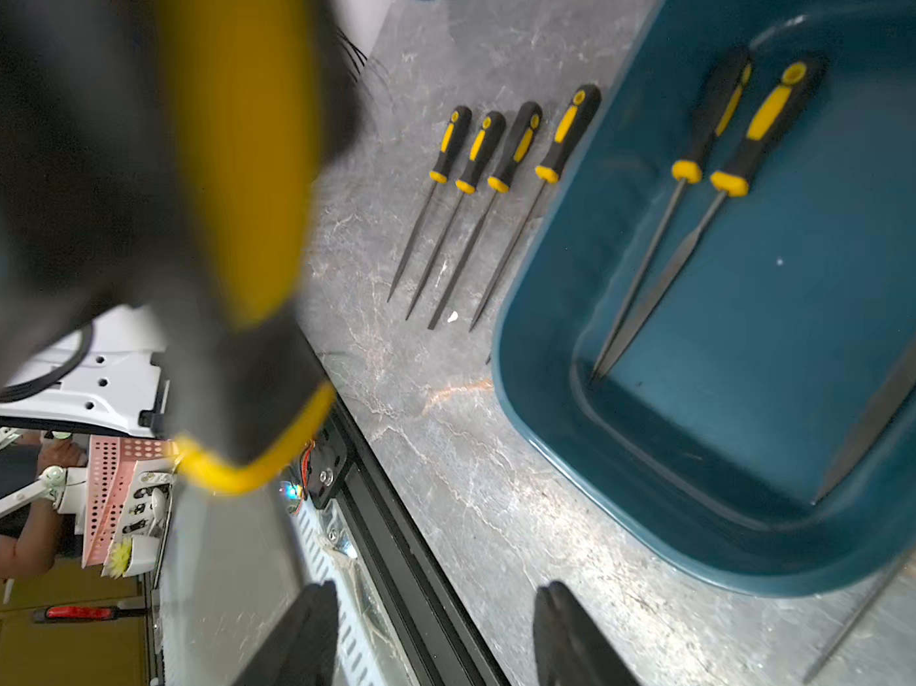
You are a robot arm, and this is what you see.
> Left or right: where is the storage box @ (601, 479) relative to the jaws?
right
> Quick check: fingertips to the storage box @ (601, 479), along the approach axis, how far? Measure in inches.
~3.3 inches
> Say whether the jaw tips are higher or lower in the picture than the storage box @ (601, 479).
lower
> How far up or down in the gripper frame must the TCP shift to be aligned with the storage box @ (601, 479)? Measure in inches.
down by 1.6 inches
